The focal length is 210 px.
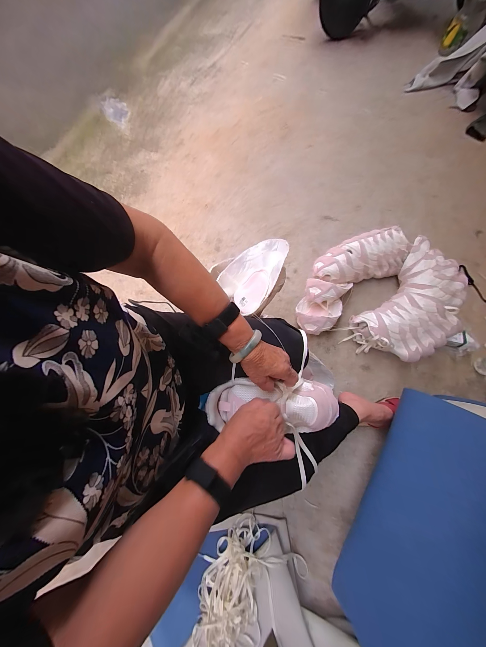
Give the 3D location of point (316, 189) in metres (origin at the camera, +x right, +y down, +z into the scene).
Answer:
(0.365, -0.665, 1.050)

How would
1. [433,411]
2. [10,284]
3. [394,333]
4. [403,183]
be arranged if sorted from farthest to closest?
[403,183] > [394,333] > [433,411] > [10,284]

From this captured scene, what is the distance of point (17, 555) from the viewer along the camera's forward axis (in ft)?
0.446

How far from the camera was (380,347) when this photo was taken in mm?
722

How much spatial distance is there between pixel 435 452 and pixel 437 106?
73.89 inches

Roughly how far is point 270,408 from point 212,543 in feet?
2.008

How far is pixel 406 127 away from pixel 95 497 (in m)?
1.900

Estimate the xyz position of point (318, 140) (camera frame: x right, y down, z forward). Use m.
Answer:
(0.416, -1.009, 1.166)

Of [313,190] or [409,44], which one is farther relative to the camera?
[409,44]

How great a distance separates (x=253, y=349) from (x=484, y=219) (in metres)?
1.377

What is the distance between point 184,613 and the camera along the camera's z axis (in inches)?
22.05

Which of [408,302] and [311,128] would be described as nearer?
[408,302]

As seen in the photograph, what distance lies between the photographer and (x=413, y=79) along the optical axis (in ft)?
4.375

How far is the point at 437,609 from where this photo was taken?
0.416 metres

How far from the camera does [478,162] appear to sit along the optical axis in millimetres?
1112

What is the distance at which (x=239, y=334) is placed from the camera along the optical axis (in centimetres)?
31.0

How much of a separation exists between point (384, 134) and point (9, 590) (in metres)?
1.798

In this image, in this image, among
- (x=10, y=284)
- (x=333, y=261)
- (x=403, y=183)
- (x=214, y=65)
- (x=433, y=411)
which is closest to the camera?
(x=10, y=284)

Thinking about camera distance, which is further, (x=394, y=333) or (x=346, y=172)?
(x=346, y=172)

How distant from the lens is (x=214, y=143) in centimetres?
119.3

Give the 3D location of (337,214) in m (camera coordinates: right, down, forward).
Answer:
(0.438, -0.506, 0.985)

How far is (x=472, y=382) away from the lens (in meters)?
0.758

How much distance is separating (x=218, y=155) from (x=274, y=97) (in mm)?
575
